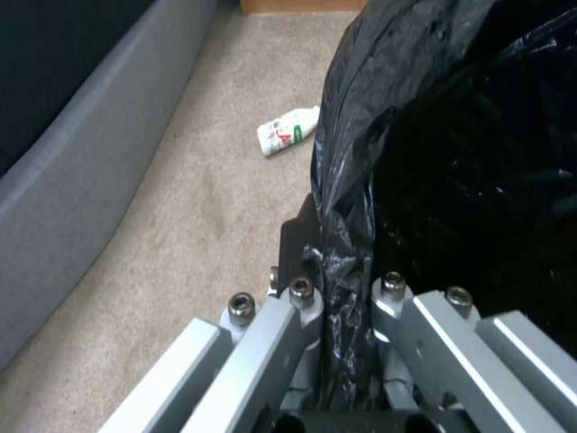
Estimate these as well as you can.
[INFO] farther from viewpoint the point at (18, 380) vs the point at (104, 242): the point at (104, 242)
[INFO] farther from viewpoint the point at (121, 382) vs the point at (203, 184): the point at (203, 184)
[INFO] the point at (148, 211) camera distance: 59.8 cm
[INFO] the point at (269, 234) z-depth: 52.7 cm
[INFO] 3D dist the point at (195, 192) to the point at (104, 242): 18.4 cm
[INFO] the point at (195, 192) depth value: 60.3 cm
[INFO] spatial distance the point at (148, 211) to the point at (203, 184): 11.8 cm
